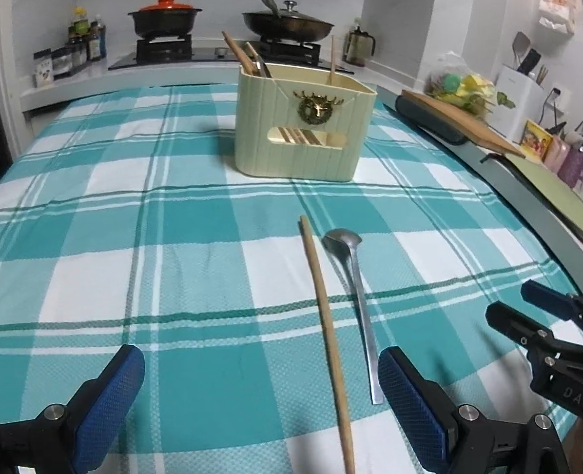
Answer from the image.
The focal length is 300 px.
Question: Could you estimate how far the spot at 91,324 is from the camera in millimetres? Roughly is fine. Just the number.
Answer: 177

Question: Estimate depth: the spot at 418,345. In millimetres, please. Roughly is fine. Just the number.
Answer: 215

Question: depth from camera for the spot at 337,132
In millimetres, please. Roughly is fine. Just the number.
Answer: 341

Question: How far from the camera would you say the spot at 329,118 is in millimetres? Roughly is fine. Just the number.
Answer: 326

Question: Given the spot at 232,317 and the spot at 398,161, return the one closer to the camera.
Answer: spot at 232,317

